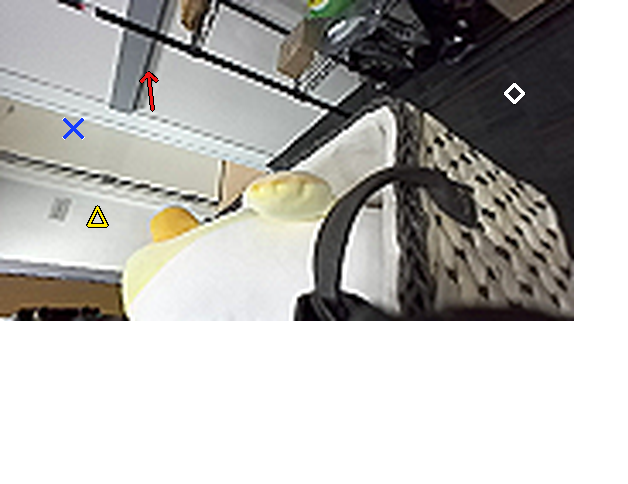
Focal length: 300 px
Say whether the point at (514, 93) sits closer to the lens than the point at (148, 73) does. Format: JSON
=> {"value": true}
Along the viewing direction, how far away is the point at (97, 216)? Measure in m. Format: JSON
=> {"value_m": 2.69}
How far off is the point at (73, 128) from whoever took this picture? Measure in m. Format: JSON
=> {"value_m": 2.69}
